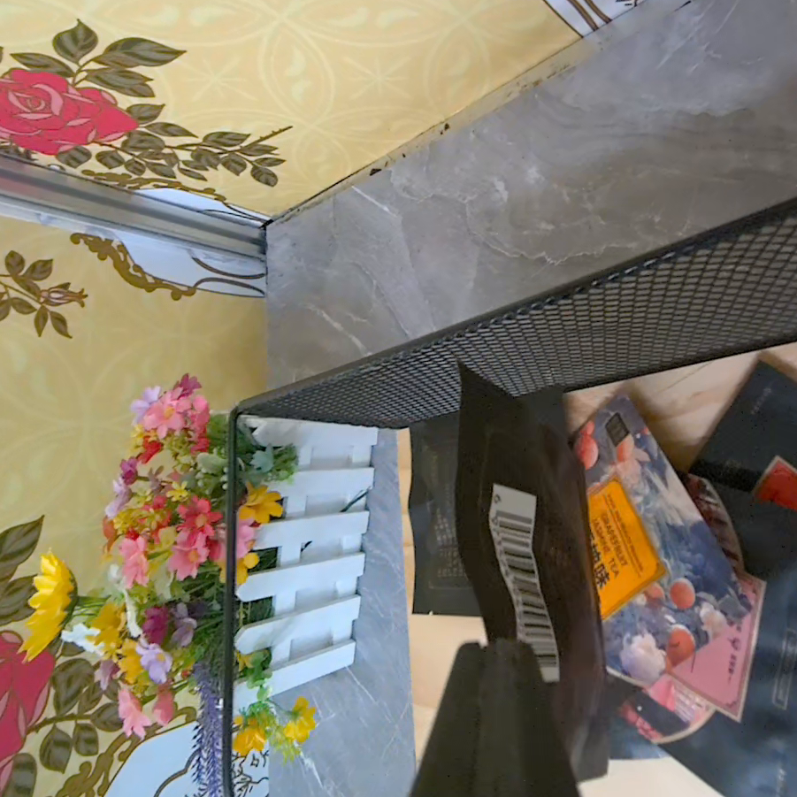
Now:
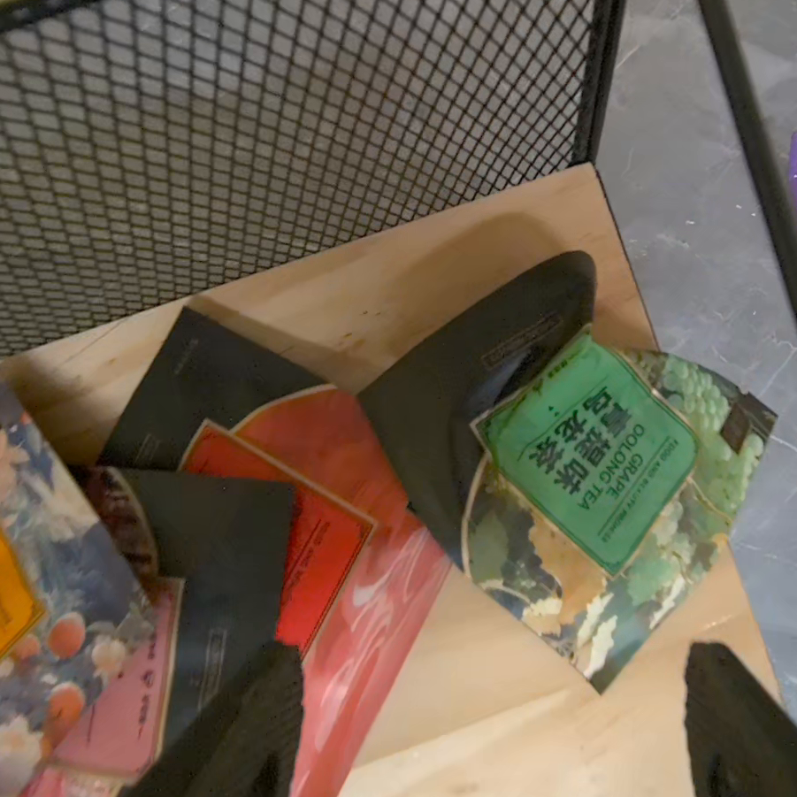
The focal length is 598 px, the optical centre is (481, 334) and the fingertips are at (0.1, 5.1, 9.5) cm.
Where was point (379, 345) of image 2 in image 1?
out of view
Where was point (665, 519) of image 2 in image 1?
out of view
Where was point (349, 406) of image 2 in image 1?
out of view
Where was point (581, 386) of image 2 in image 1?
out of view
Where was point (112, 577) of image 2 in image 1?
[714, 563]
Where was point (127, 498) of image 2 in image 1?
[717, 505]
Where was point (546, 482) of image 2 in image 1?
out of view
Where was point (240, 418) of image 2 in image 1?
out of view
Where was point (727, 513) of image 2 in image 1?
out of view
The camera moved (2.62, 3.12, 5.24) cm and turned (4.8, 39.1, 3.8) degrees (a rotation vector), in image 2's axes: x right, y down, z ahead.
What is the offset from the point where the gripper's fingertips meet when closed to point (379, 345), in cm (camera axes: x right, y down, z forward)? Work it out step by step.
Match in image 1: out of view, so can't triangulate
Depth by eye ≈ 15.5 cm
Right of the camera = (x - centre x) × depth / focal length = (379 - 481) × 15.5 / 598 = -2.6 cm
Down from the camera = (y - centre y) × depth / focal length = (345 - 334) × 15.5 / 598 = 0.3 cm
From the fingertips = (right, down, depth) - fingertips = (-2.6, 0.3, 15.5) - (0.1, 5.1, 9.5) = (-2.7, -4.8, 6.0) cm
Between the fingers? no
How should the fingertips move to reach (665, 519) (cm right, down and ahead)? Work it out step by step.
Match in image 1: out of view, so can't triangulate
Depth by eye ≈ 13.9 cm
Right of the camera ≈ 4.3 cm
Down from the camera ≈ 4.0 cm
From the fingertips = (right, down, depth) - fingertips = (4.3, 4.0, 13.9) - (0.1, 5.1, 9.5) = (4.2, -1.1, 4.4) cm
Between the fingers? no
